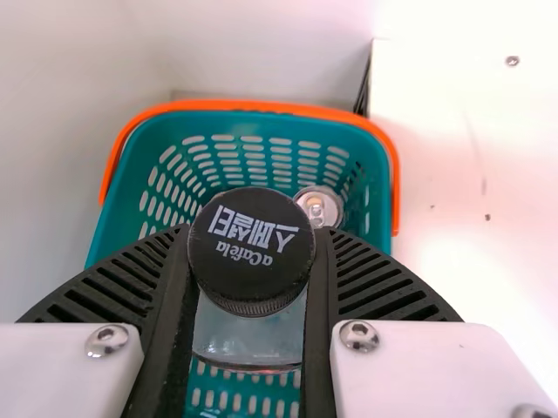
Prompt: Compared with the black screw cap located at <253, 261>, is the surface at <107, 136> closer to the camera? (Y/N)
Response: N

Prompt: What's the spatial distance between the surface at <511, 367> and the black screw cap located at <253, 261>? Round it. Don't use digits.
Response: Seven centimetres

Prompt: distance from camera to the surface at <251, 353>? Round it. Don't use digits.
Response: Twelve centimetres

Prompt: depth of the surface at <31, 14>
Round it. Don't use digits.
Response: Thirty-two centimetres

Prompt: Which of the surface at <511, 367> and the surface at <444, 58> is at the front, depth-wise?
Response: The surface at <511, 367>

